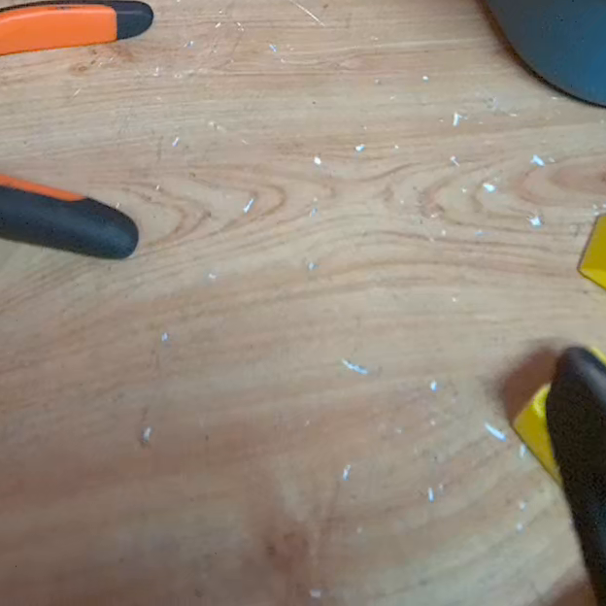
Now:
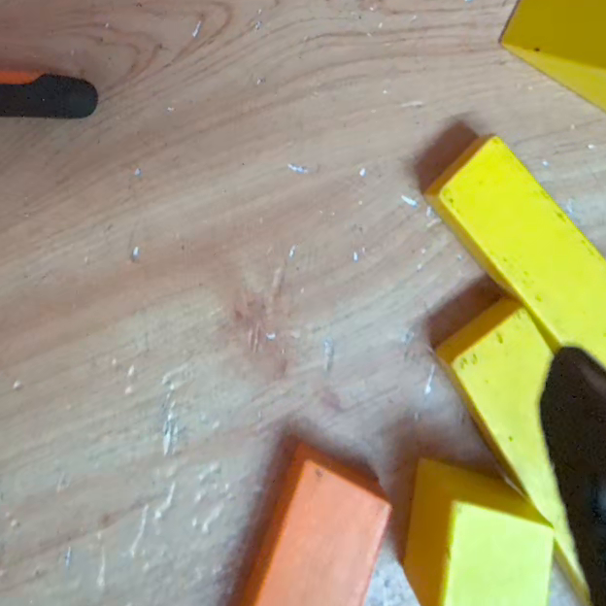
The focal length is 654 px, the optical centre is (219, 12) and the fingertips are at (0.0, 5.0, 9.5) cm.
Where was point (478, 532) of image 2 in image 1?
out of view
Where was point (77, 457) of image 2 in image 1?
out of view
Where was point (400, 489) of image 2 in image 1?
out of view
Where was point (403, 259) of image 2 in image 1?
[495, 512]
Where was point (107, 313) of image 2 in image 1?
[97, 511]
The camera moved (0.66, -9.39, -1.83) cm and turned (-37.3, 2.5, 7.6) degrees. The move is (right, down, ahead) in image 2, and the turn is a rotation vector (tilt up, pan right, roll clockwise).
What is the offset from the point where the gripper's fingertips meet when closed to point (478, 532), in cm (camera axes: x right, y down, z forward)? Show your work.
Match in image 1: out of view, so can't triangulate
Estimated depth ≈ 17.8 cm
Right of the camera ≈ 7.0 cm
Down from the camera ≈ 13.3 cm
From the fingertips = (right, down, depth) - fingertips = (7.0, 13.3, 17.8) - (0.0, 5.0, 9.5) = (7.0, 8.3, 8.3) cm
Between the fingers? no
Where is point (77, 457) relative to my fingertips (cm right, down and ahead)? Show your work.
Match in image 1: out of view, so can't triangulate
Estimated depth ≈ 20.3 cm
Right of the camera ≈ -4.4 cm
Down from the camera ≈ 13.0 cm
From the fingertips = (right, down, depth) - fingertips = (-4.4, 13.0, 20.3) - (0.0, 5.0, 9.5) = (-4.4, 8.0, 10.8) cm
Between the fingers? no
